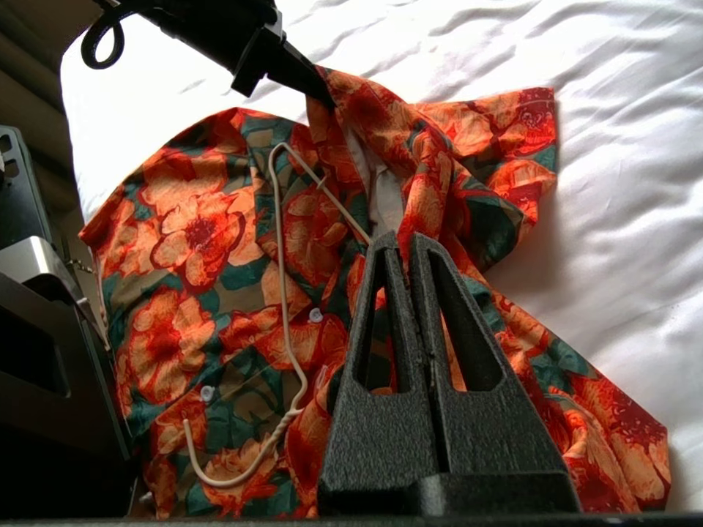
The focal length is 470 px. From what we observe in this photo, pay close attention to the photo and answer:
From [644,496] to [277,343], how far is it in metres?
0.26

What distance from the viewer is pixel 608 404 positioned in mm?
274

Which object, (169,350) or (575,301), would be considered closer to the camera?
(575,301)

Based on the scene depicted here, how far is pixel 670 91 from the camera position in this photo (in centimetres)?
36.2

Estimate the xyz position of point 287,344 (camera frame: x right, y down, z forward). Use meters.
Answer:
(-0.051, 0.064, 0.374)

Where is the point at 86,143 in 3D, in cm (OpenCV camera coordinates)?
(-32.0, -14.6, 58.1)

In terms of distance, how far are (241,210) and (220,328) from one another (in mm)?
113

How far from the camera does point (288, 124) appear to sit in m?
0.44

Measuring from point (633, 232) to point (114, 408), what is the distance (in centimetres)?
46.0

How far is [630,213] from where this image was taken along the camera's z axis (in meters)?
0.33

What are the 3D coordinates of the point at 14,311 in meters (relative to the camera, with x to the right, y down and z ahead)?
(-0.259, 0.037, 0.370)

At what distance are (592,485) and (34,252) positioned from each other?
0.53m

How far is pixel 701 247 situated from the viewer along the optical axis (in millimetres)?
311

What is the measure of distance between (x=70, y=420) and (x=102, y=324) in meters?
0.17

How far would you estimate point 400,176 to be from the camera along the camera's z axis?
1.192 feet

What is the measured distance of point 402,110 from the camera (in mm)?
362

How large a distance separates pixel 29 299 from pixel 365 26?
0.41 m

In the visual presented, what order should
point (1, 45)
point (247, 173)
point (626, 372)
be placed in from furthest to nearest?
point (1, 45)
point (247, 173)
point (626, 372)

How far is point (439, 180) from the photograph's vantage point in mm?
322

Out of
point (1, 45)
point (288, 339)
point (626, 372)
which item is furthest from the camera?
point (1, 45)

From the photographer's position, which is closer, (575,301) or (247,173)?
(575,301)

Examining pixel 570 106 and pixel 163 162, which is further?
pixel 163 162

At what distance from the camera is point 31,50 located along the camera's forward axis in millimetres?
1247
